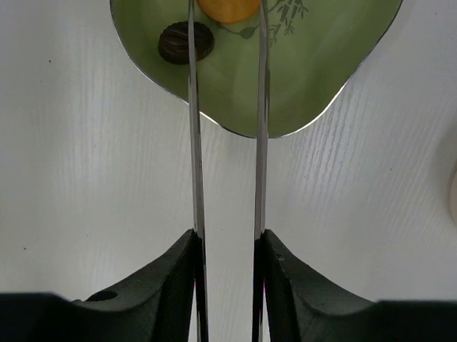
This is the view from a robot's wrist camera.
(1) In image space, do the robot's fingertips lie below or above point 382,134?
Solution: below
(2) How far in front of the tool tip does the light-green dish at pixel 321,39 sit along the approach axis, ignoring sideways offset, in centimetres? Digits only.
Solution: 12.5
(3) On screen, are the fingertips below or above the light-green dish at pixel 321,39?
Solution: below
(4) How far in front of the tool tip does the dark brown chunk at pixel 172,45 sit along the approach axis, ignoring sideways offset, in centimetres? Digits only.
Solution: 11.2
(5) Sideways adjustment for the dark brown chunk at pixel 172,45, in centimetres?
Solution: left: 3.6
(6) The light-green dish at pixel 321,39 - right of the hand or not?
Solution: yes
